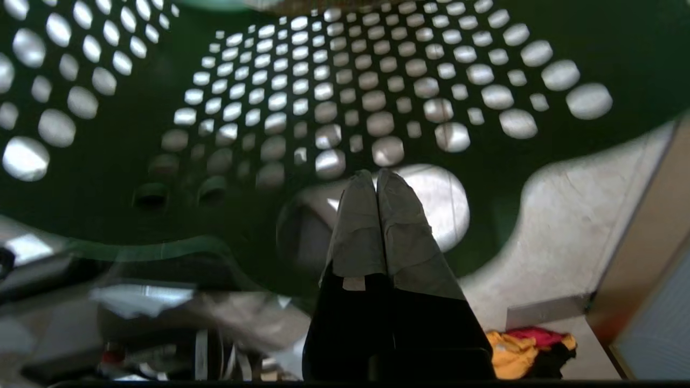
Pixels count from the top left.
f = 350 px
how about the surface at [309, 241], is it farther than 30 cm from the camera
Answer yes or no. Yes.
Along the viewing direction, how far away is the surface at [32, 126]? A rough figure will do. 20 cm.
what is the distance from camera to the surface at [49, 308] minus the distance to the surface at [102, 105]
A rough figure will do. The surface at [49, 308] sits 11 cm further back.
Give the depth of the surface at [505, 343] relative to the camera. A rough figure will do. It's 105 cm away.
